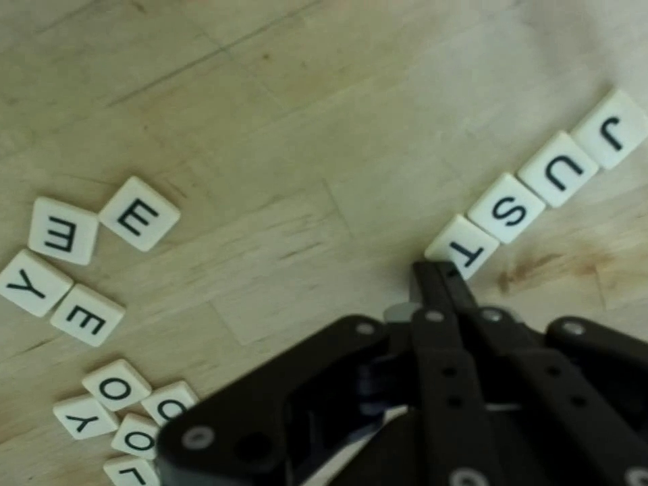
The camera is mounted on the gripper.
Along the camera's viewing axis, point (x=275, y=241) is 16.6 cm out.
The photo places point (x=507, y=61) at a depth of 14.1 cm.
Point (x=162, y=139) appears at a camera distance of 14.9 cm.
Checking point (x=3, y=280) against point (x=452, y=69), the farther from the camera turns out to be point (x=3, y=280).
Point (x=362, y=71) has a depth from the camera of 14.1 cm.
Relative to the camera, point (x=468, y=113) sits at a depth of 14.8 cm.
